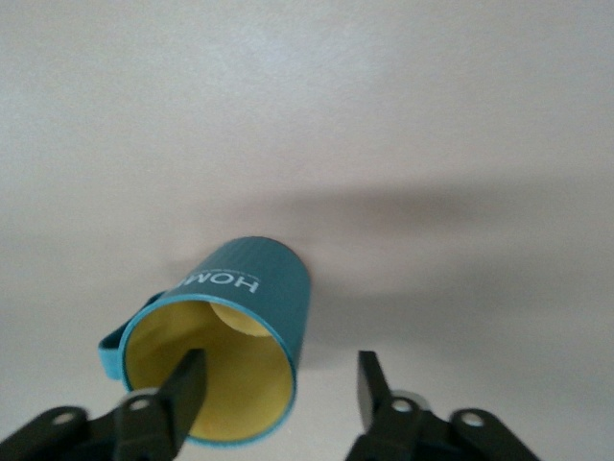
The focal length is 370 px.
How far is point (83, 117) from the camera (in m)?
0.236
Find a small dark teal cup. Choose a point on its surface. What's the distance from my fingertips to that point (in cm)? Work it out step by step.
Where the fingertips would meet: pixel (284, 367), depth ≈ 16.4 cm
Small dark teal cup: pixel (240, 306), depth ≈ 15.3 cm
Ahead = object depth - fingertip depth = 15.3 - 16.4 = -1.1 cm
Right of the fingertips ≈ -1.8 cm
Down from the fingertips ≈ -2.9 cm
Distance = √(ahead² + right² + down²) = √((-1.1)² + (-1.8)² + (-2.9)²) = 3.6 cm
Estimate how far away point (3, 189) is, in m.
0.256
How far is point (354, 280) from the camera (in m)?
0.245
